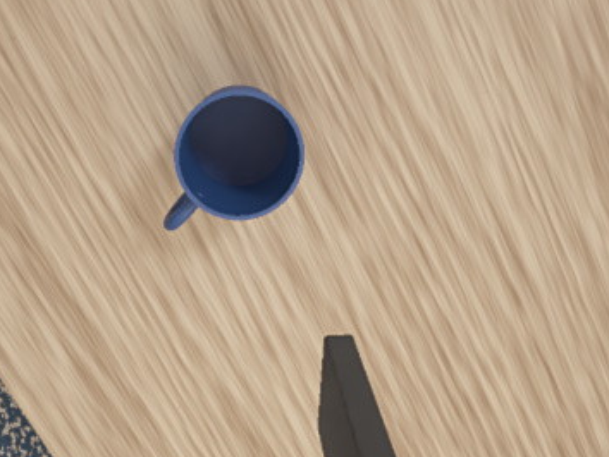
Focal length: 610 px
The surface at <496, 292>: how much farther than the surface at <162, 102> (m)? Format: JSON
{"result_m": 0.070}
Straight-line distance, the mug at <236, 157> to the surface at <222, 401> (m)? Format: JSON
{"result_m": 0.217}
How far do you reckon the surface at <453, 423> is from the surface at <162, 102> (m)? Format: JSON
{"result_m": 0.373}
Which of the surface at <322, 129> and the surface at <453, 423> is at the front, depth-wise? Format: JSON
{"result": "surface at <322, 129>"}
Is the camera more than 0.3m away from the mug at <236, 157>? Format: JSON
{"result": true}
